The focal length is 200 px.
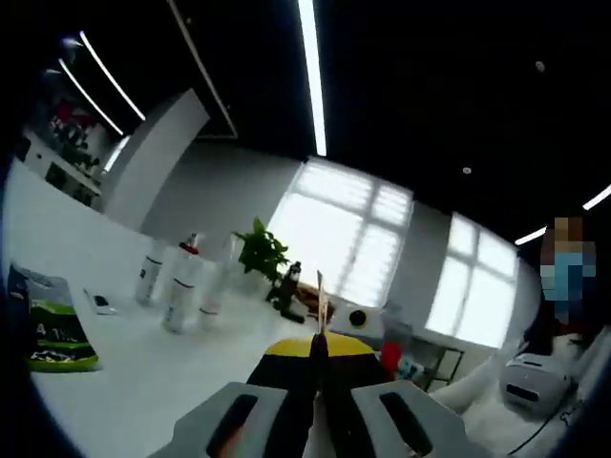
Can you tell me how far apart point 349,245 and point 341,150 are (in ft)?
4.40

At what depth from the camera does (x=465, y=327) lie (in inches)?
76.41

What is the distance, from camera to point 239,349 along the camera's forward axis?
0.31m

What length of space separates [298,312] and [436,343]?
6.890 ft

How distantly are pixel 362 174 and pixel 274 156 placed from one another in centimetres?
133.3

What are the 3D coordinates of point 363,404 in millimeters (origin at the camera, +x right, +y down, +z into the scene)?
(16, 53, 49)

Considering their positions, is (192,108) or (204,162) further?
(204,162)

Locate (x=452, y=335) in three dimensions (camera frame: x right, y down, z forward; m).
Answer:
(1.785, 1.229, 1.981)

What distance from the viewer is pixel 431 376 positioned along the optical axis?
1543 millimetres

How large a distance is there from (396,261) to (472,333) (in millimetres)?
1554

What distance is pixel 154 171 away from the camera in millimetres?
1925

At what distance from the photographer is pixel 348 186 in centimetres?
264.1

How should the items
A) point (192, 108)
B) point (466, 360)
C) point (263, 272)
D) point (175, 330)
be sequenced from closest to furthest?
point (175, 330) < point (263, 272) < point (466, 360) < point (192, 108)

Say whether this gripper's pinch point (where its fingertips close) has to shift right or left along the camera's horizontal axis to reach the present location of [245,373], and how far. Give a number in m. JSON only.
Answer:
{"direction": "left", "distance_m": 0.098}

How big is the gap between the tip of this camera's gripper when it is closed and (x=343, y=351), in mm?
41

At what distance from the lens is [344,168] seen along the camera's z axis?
2.73m

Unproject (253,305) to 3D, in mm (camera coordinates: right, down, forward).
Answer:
(-240, 253, 738)

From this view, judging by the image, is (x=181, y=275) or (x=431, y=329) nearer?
(x=181, y=275)

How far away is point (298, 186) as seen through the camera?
267.8 centimetres

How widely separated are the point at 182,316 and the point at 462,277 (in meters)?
2.92

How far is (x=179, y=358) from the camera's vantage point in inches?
7.09

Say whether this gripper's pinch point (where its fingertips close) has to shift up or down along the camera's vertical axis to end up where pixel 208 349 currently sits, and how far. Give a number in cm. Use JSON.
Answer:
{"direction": "down", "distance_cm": 11.7}

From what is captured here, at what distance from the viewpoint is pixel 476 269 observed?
2.16 meters

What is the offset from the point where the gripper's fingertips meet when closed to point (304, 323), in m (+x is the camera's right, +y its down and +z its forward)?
(-0.044, 0.302, 0.687)

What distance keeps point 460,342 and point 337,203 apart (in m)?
2.52

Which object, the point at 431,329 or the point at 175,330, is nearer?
the point at 175,330

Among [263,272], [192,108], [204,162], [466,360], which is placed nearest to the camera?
[263,272]
